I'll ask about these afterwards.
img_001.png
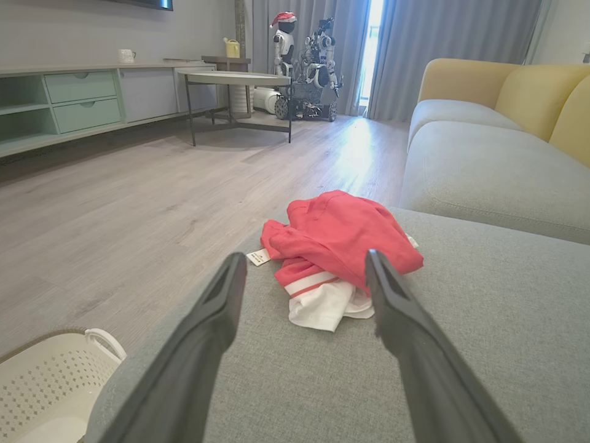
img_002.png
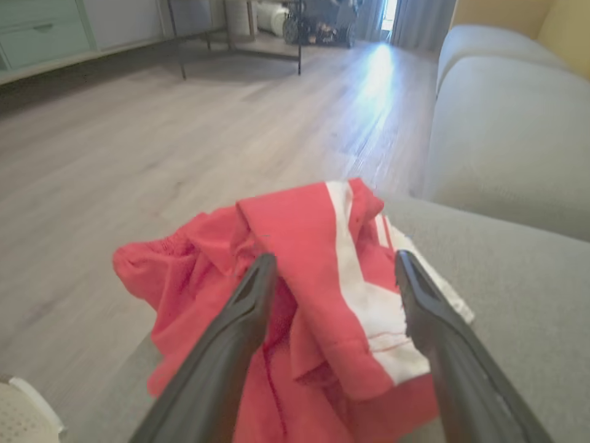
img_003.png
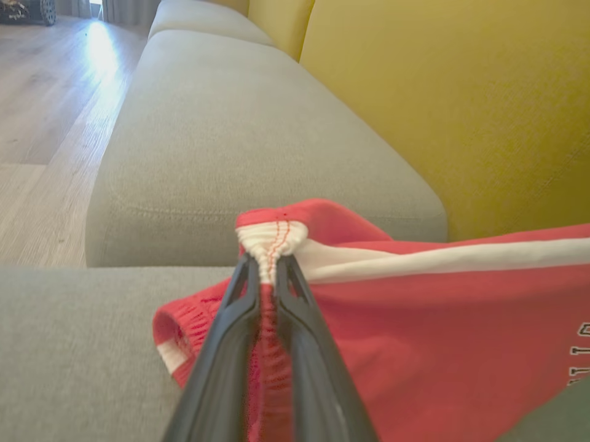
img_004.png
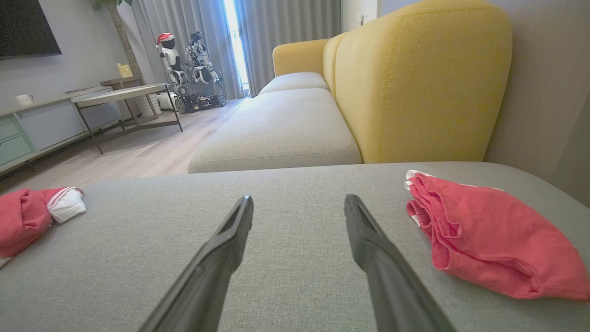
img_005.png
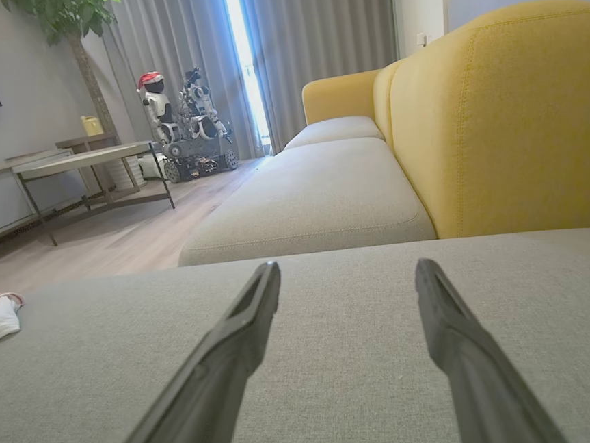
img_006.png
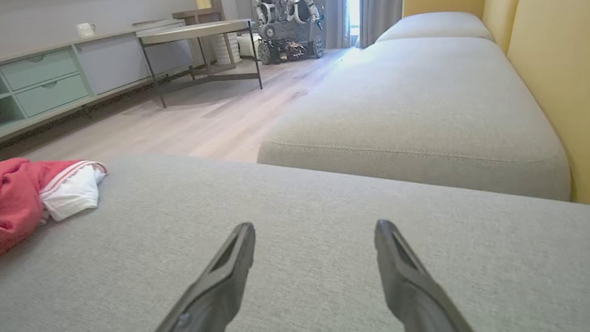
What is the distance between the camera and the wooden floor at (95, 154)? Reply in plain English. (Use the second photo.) Maybe 1.19 m.
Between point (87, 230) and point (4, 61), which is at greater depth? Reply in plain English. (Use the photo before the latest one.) Point (4, 61) lies farther out.
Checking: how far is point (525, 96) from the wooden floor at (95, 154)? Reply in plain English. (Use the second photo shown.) 1.42 m or so.
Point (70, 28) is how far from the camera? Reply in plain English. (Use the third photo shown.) 2.19 m or so.
